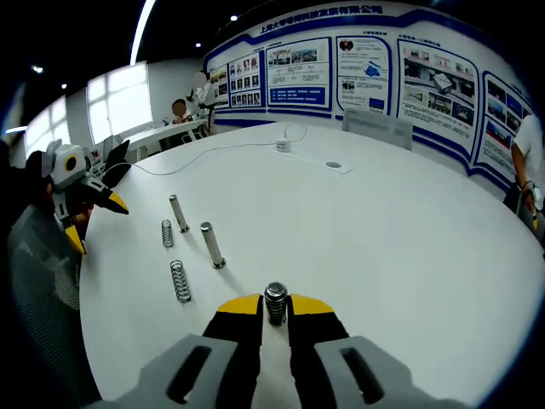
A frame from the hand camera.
(1) Estimate how far from the lens the spot at pixel (139, 120) is. (in cm) Round it. Say it as you would aloud.
Solution: two hundred ninety centimetres
(2) What distance is the spring near (275, 313) from the camera at? (in cm) Round it. Say it as you would aloud.
Solution: twelve centimetres
(3) The spot at pixel (231, 191) or the end pin near (275, 290), which one's closer?
Solution: the end pin near (275, 290)
(4) How much further from the camera does the spot at pixel (247, 107) appear to be than the spot at pixel (261, 278)? (in cm) Round it. Say it as you would aloud.
Solution: two hundred eighty-three centimetres
(5) Tell me the distance between the camera and the spot at pixel (278, 235). (in cm) Round it. Say it as you would aloud.
Solution: twenty-four centimetres
(6) Camera distance of the spot at pixel (236, 109)? (in cm) Round it. Say it as you would aloud.
Solution: three hundred twenty-six centimetres
